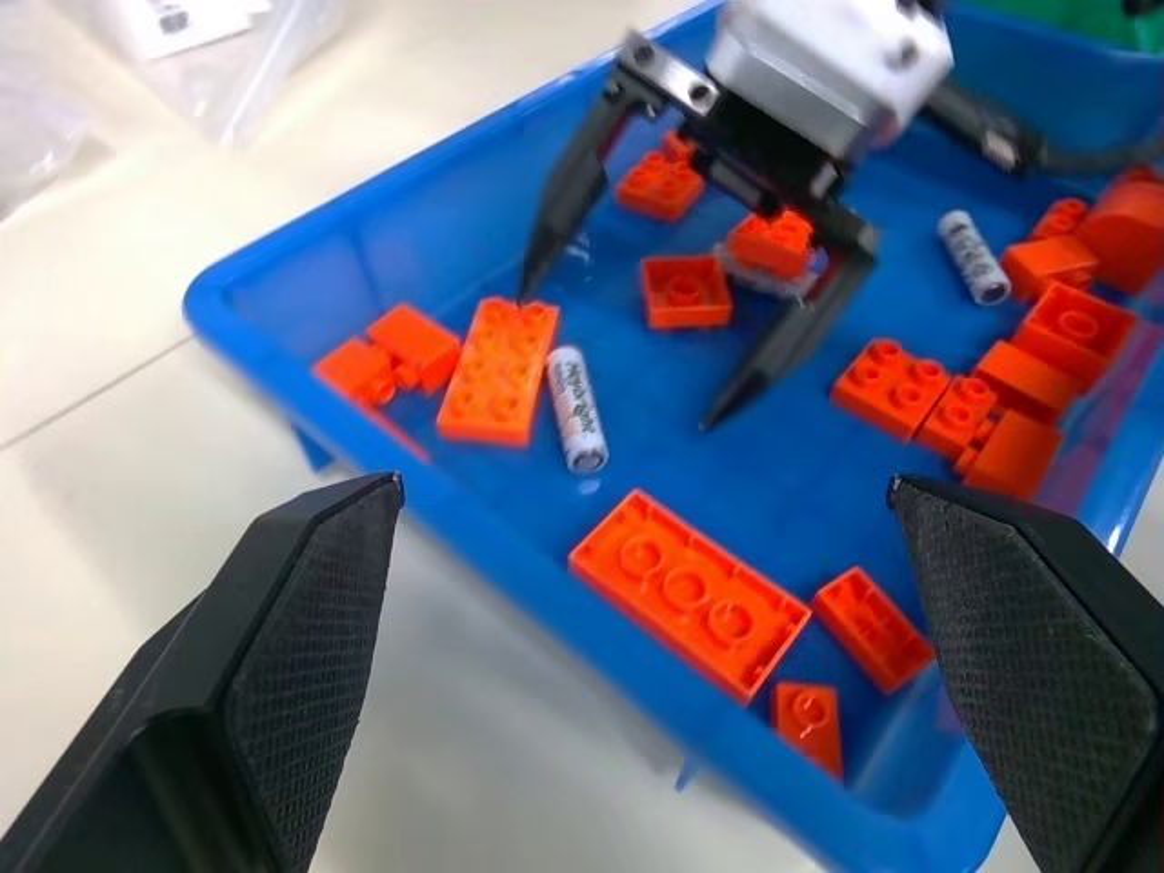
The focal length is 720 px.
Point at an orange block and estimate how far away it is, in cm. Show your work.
Pixel: (701, 601)
Edge pixels: (596, 527), (780, 659)
Apparent span = sqrt((780 - 596)**2 + (659 - 527)**2) = 226 px
Real span ~ 5.9 cm
Depth = focal length * real span / apparent span = 720 * 5.9 / 226 = 18.8 cm
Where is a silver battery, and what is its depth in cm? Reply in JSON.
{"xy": [588, 453], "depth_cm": 22.1}
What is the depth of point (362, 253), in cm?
23.5
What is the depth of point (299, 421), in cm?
17.9
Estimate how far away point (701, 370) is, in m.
0.256
